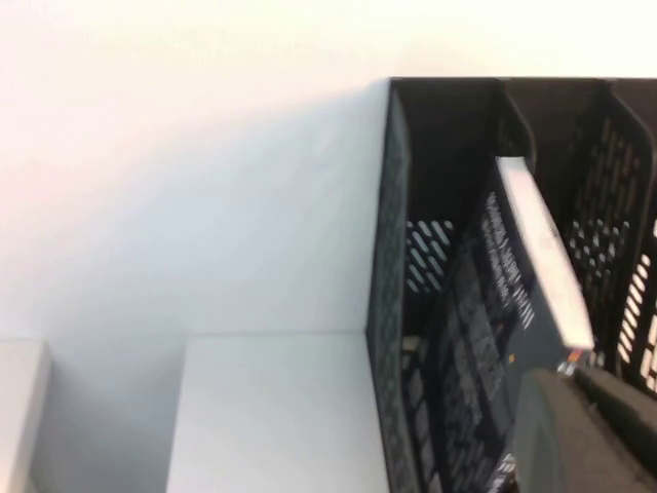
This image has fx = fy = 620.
Give me the depth of the book near [513, 277]. In cm, please. Answer in a sentence.
The distance between the lens and the book near [513, 277] is 37.6 cm.
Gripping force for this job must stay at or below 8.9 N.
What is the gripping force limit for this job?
8.9 N
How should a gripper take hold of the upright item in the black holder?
Pinch its two flat sides gently.
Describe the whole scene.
A black divided rack with slotted walls stands on the right, with a dark, book-like item with a pale edge upright inside it. To the left are plain white surfaces against a pale background. Part of a dark, blurry object shows in the lower right corner.
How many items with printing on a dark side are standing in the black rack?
There is one.
